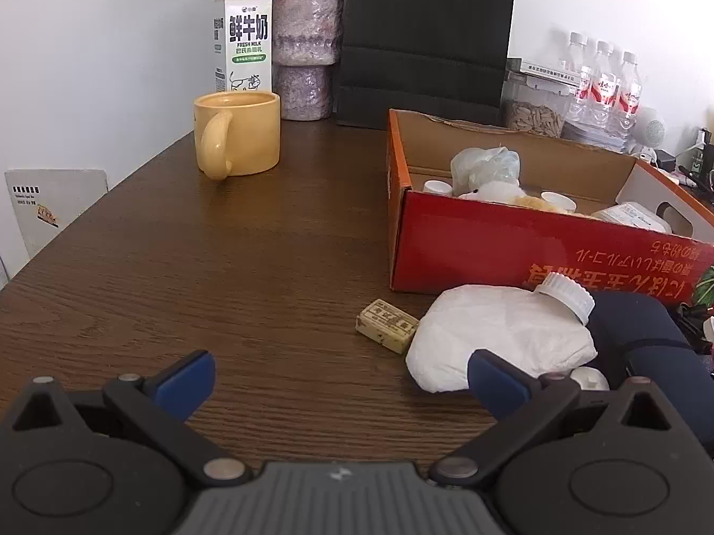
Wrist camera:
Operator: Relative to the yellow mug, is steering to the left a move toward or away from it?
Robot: toward
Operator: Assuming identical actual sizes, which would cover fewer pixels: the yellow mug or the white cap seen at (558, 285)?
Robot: the yellow mug
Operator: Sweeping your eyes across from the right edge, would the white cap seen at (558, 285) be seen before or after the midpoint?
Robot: before
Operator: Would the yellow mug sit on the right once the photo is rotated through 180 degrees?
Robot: yes
